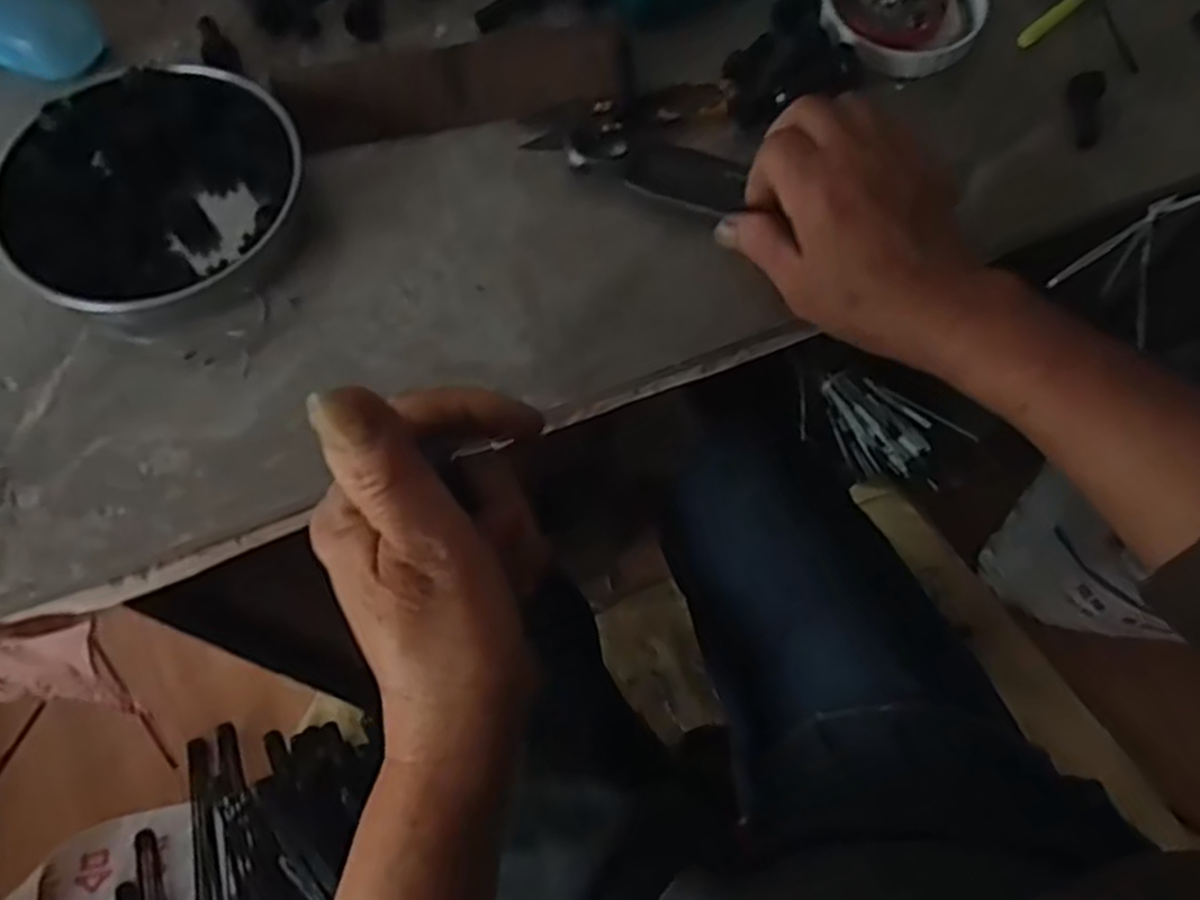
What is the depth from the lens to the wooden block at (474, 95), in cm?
42.5
